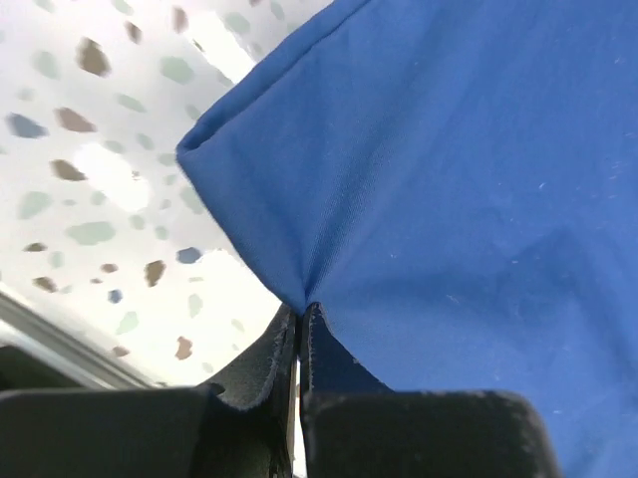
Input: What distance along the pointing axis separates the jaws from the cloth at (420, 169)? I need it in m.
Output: Approximately 0.105 m.
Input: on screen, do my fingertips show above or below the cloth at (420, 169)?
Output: The fingertips appear below the cloth at (420, 169) in the camera image.
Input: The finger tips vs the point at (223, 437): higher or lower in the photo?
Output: The finger tips are higher in the photo.
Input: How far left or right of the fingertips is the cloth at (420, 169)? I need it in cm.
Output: 6.5 cm right to line up with the cloth at (420, 169).
